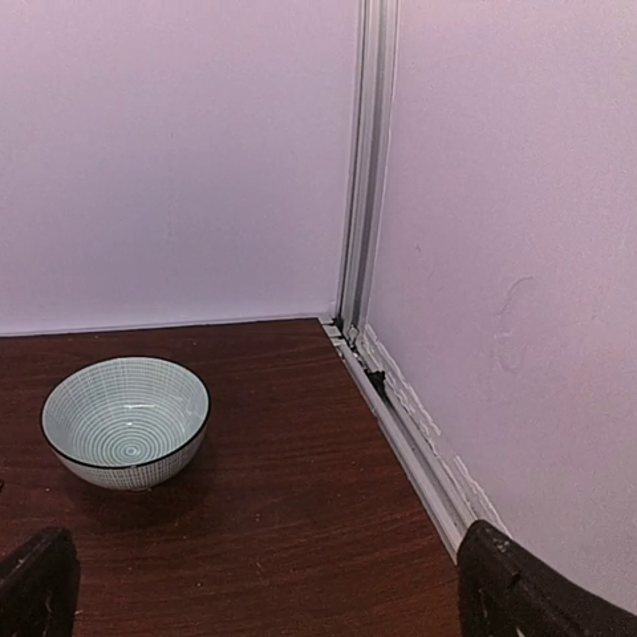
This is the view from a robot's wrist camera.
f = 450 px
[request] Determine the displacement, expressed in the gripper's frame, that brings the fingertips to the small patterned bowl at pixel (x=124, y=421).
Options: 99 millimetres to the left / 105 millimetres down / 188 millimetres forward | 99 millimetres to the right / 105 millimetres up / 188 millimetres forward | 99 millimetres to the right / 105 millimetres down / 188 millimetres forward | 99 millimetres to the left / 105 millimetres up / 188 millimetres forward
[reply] 99 millimetres to the left / 105 millimetres down / 188 millimetres forward
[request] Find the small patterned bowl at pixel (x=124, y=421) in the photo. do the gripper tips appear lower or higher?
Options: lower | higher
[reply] lower
